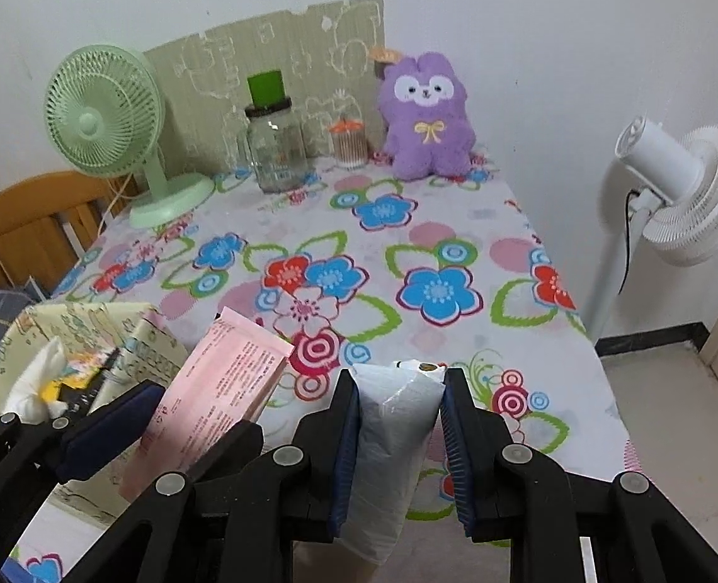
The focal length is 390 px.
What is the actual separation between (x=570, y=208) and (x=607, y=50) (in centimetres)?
35.6

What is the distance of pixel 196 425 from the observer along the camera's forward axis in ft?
0.422

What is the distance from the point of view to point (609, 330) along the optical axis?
994mm

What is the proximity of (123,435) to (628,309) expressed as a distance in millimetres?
1189

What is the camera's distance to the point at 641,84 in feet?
1.748

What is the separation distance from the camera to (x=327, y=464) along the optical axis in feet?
0.261

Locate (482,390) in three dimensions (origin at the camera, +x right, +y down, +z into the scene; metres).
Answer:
(0.092, 0.076, 0.277)

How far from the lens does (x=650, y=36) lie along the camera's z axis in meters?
0.462

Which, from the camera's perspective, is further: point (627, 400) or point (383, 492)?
point (627, 400)

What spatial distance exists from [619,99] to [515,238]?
47.7 cm

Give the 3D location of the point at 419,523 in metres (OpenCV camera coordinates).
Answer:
(0.034, 0.145, 0.209)

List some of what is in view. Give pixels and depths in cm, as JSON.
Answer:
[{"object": "soft white plastic-wrapped pack", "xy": [388, 451], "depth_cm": 11.1}, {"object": "pink packet", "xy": [215, 394], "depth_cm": 13.4}]

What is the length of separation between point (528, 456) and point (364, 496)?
60 millimetres

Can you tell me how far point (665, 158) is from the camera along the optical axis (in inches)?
18.21

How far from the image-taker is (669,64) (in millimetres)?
488

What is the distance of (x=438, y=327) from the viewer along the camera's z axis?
33.3 cm

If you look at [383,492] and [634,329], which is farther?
[634,329]

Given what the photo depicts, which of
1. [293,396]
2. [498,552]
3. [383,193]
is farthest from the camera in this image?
[383,193]
